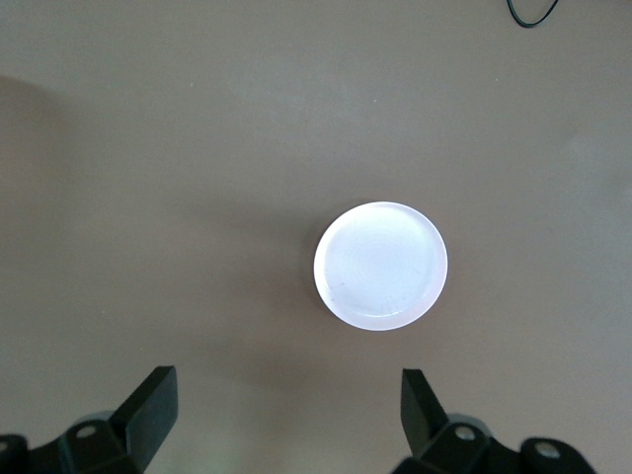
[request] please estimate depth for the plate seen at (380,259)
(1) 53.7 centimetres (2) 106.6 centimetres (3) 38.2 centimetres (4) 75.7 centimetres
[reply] 1
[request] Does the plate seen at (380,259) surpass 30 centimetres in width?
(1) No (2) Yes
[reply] 1
